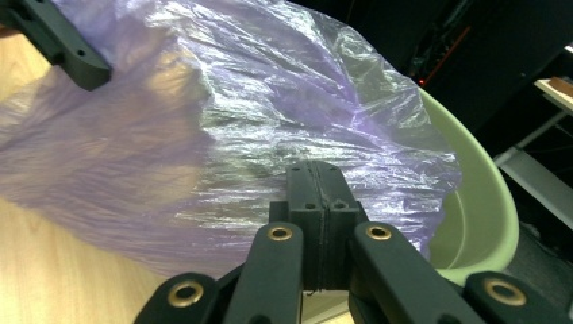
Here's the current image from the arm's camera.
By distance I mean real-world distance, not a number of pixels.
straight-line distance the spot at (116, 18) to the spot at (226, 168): 8 cm.
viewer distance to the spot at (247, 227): 12 cm.
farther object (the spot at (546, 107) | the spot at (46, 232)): The spot at (546, 107).
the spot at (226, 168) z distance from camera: 13 cm.
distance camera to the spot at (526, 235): 172 cm.
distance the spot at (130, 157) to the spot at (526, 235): 221 cm.
